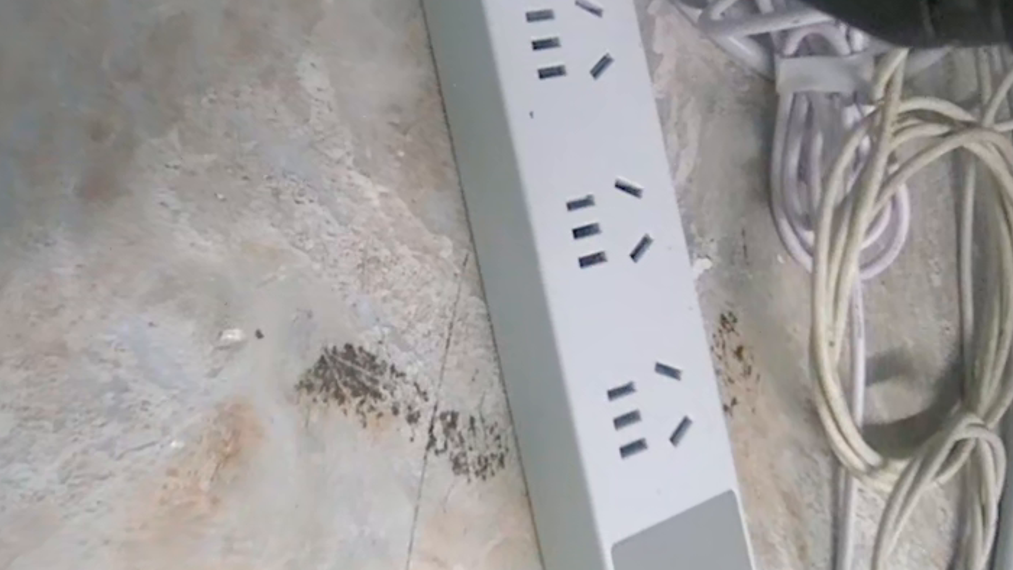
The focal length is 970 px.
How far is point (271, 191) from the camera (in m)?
0.225
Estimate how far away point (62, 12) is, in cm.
21.0
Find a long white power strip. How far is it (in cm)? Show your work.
Position in the image: (604, 352)
Endpoints: (446, 106), (645, 64)
Apparent span = √((645 - 446)² + (106 - 64)²) = 203 px
Physical span ≈ 5.0 cm
Distance = focal length · physical span / apparent span = 970 · 5.0 / 203 = 23.9 cm
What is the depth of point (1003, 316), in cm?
32.9
